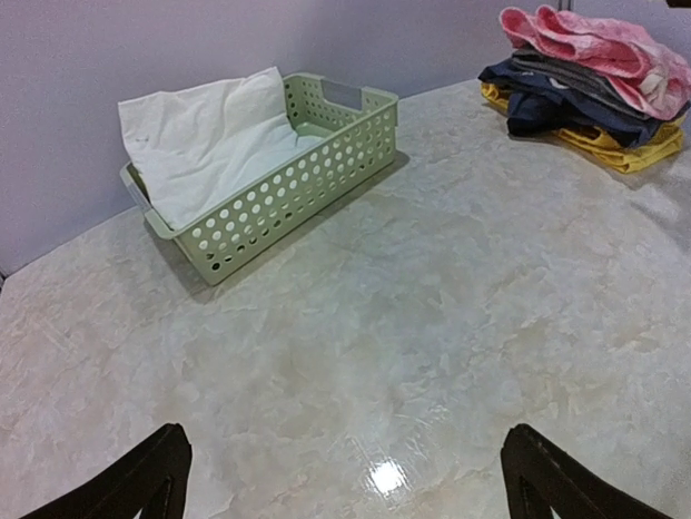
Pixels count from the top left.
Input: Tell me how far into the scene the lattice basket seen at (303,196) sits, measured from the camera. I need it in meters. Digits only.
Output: 0.379
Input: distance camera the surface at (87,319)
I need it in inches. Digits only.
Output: 14.1
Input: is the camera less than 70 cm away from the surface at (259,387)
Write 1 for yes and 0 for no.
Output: 1
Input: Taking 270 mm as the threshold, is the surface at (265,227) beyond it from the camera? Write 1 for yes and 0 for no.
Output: 1
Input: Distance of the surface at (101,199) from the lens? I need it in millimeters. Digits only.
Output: 491
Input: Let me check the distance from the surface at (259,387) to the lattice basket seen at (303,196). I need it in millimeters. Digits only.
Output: 192
